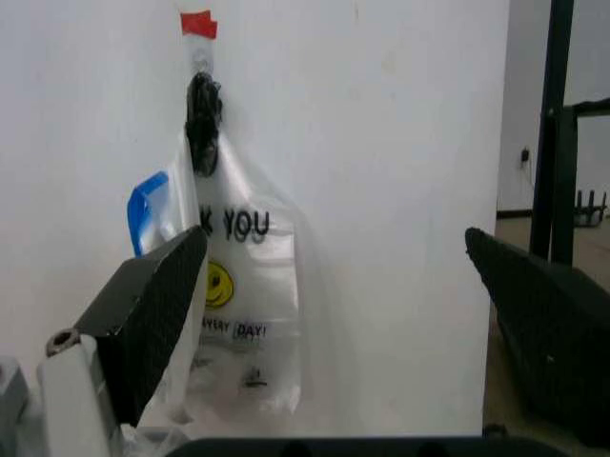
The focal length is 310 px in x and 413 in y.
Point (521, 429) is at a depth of 71.6 centimetres.
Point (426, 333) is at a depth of 57.8 centimetres.
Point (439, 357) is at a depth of 58.4 centimetres.
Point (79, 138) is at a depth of 53.5 centimetres.
